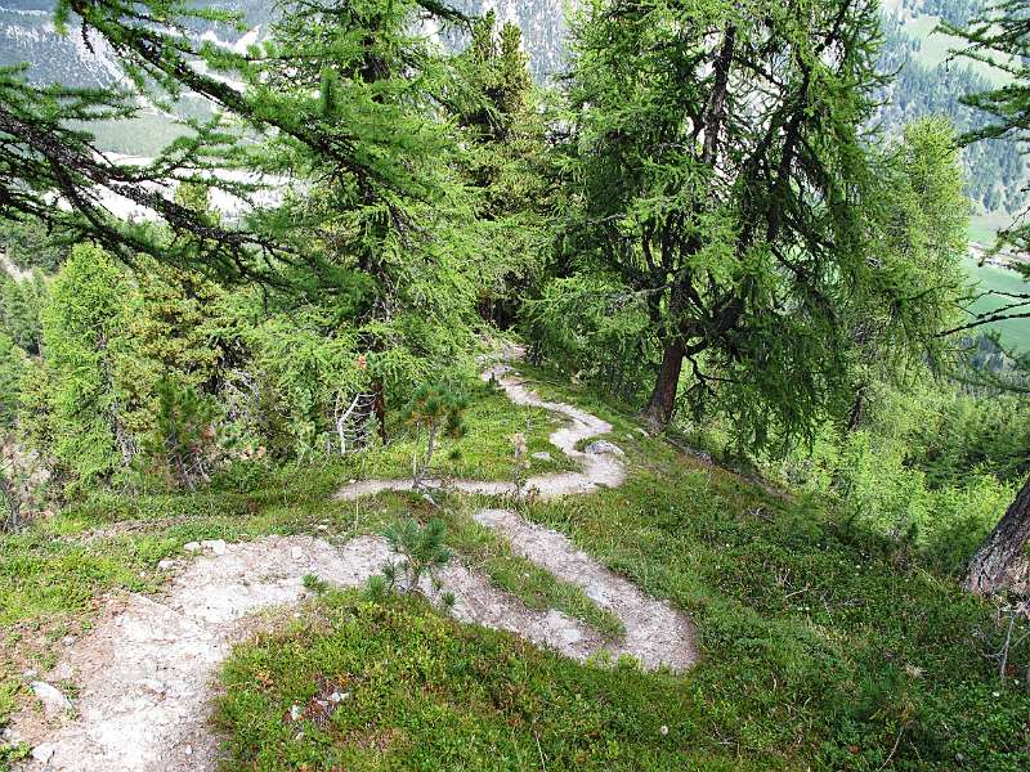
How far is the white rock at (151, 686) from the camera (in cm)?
531.2
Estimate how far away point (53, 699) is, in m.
4.93
